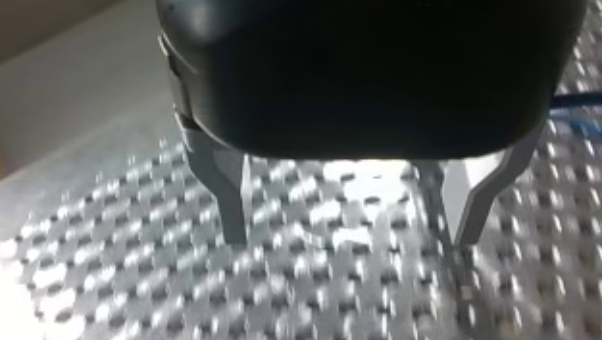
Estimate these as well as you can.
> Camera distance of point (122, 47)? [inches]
82.7
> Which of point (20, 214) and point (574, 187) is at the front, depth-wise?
point (574, 187)
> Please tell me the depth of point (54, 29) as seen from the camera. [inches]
90.9
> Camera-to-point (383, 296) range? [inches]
8.7
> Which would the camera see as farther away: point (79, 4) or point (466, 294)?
point (79, 4)
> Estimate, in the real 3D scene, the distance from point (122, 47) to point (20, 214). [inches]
74.6
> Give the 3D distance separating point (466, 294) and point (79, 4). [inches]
94.5
